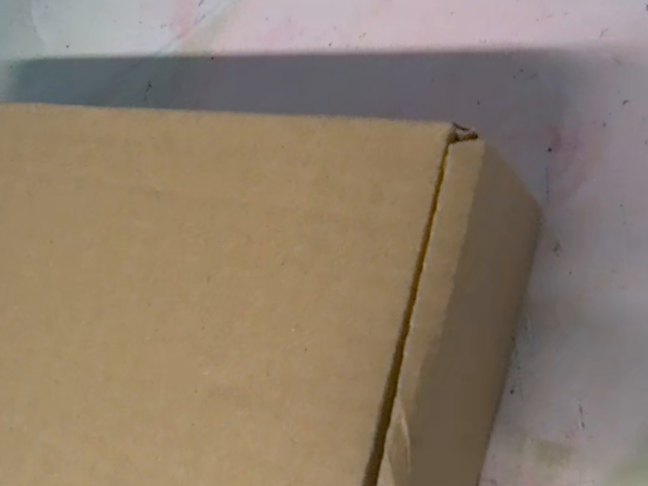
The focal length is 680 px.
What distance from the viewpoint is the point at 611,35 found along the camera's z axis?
19.7cm

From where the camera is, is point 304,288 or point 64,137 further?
point 64,137

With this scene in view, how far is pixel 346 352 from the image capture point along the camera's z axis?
0.156 m

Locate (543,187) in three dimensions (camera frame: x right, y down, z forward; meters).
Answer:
(0.064, -0.014, 0.197)

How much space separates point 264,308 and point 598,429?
0.092 metres

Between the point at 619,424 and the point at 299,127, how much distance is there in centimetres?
10.9

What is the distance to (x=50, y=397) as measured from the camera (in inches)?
8.33

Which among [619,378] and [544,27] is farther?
[544,27]

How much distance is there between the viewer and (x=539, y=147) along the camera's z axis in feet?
0.658

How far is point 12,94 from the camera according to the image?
0.368 m

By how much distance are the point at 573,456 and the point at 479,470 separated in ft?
0.083

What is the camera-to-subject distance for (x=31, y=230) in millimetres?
237

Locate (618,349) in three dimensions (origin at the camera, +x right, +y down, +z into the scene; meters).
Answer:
(0.078, 0.027, 0.175)

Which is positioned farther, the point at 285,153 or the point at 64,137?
the point at 64,137

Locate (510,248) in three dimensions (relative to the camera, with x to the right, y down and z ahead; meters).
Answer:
(0.049, 0.002, 0.177)

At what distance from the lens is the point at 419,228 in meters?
0.154

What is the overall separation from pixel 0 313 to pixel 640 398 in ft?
0.669

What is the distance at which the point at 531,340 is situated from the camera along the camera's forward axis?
0.188 m

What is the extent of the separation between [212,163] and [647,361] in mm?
127

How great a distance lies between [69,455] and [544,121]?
0.551 feet

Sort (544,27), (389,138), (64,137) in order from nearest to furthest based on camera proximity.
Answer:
1. (389,138)
2. (544,27)
3. (64,137)

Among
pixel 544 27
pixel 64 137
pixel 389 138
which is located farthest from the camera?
pixel 64 137

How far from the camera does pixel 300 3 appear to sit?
10.52 inches
